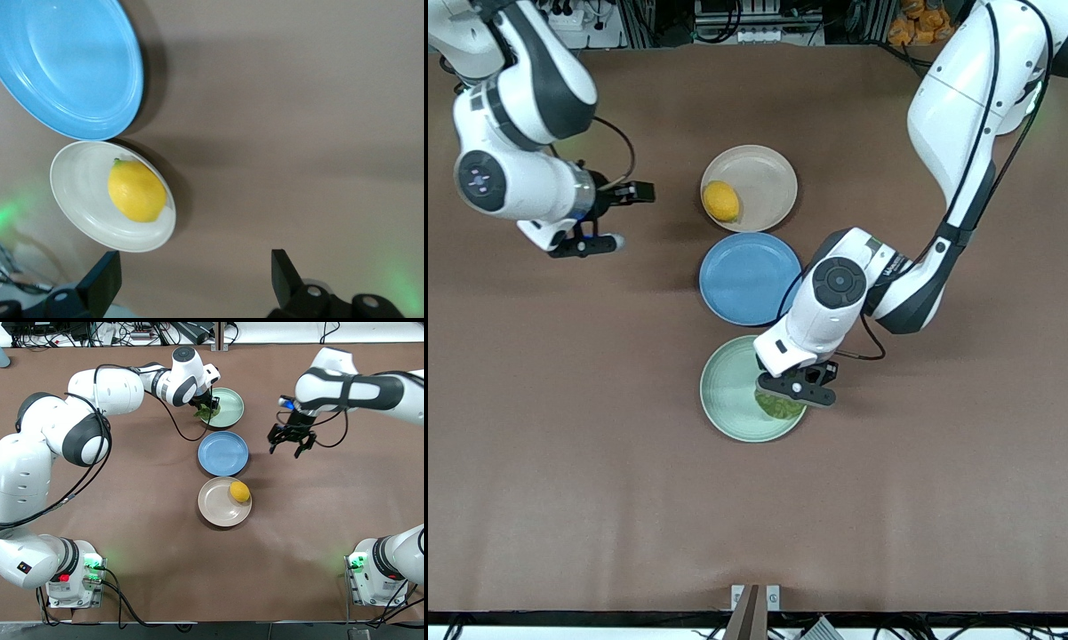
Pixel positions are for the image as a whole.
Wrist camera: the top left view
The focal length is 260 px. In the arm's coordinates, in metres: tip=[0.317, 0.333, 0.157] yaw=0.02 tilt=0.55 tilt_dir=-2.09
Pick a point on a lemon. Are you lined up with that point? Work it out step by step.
Lemon: pixel (137, 191)
Where the gripper would land: (243, 139)
Error right in the image: about -0.117 m
Error up in the image: about -0.061 m
Image right, in the arm's axes = (cos(yaw), sin(yaw)) = (cos(0.02), sin(0.02)) = (1.000, 0.020)
Image up, in the arm's axes = (-sin(yaw), cos(yaw)) = (-0.020, 1.000)
Move = error right * image right + error up * image up = -0.117 * (1.000, 0.020) + (-0.061) * (-0.020, 1.000) = (-0.116, -0.063) m
Target = tip + move = (0.317, 0.333) + (-0.116, -0.063) = (0.201, 0.270) m
Distance to move = sqrt((-0.116)^2 + (-0.063)^2) = 0.132 m
Lined up (within 0.02 m)? 0.132 >= 0.02, so no
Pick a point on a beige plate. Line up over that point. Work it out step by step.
Beige plate: pixel (80, 192)
Where the gripper would land: (243, 139)
Error right in the image: about -0.253 m
Error up in the image: about -0.123 m
Image right, in the arm's axes = (cos(yaw), sin(yaw)) = (cos(0.02), sin(0.02)) = (1.000, 0.020)
Image up, in the arm's axes = (-sin(yaw), cos(yaw)) = (-0.020, 1.000)
Move = error right * image right + error up * image up = -0.253 * (1.000, 0.020) + (-0.123) * (-0.020, 1.000) = (-0.251, -0.128) m
Target = tip + move = (0.317, 0.333) + (-0.251, -0.128) = (0.066, 0.205) m
Distance to move = sqrt((-0.251)^2 + (-0.128)^2) = 0.282 m
Lined up before the move (within 0.02 m)? 0.282 >= 0.02, so no
